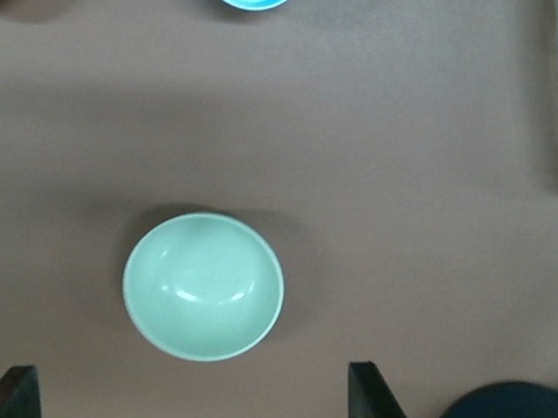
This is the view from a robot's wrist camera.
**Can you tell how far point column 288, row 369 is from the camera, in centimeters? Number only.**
53.2

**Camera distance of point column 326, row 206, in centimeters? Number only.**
48.4

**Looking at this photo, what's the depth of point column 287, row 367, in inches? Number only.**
20.9

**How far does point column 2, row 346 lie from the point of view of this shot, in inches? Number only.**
20.1

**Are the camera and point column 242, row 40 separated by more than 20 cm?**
yes

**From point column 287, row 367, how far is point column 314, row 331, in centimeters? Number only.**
4.7

